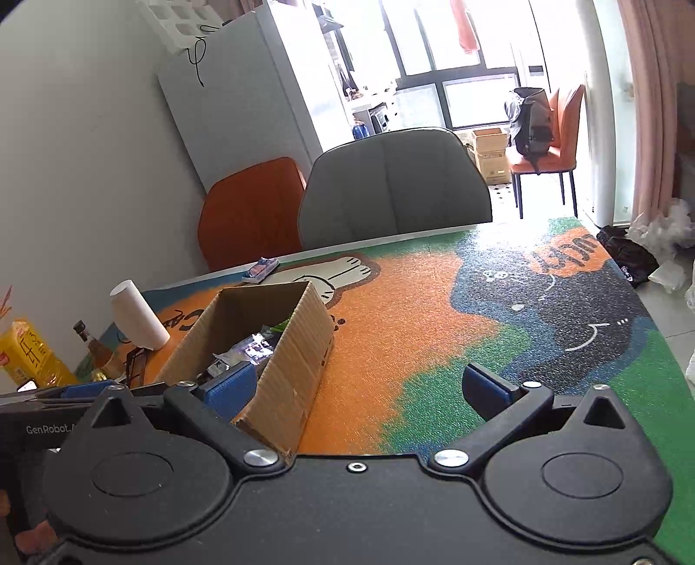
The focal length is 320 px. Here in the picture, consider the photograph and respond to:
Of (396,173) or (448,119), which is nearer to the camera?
(396,173)

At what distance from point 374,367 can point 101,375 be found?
1.604 ft

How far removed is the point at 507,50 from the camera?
86.06 inches

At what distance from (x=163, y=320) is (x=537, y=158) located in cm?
188.5

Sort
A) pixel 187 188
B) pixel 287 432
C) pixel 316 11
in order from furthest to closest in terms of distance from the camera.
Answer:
pixel 316 11, pixel 187 188, pixel 287 432

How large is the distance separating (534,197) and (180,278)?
2251 millimetres

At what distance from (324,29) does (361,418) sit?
8.338 ft

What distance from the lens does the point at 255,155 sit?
3.356 ft

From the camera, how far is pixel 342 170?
2.536 ft

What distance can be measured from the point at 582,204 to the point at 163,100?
94.62 inches

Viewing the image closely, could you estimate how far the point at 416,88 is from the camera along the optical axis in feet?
8.672

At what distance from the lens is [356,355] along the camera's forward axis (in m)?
0.402

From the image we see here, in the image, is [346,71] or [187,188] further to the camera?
[346,71]

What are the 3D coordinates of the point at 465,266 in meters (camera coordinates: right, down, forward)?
(0.167, -0.034, 0.482)

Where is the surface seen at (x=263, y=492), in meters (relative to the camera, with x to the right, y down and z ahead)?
(-0.017, 0.036, 0.047)

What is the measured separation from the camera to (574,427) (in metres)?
0.059

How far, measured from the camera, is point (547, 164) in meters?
1.493

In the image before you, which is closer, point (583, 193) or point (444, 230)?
point (444, 230)

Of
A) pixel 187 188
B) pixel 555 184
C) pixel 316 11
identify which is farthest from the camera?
pixel 555 184

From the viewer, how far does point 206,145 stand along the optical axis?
1.022m

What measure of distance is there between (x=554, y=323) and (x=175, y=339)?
2.088 feet

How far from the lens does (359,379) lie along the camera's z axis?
0.370m

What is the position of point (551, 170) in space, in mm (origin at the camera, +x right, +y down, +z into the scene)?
(1093, -662, 1498)
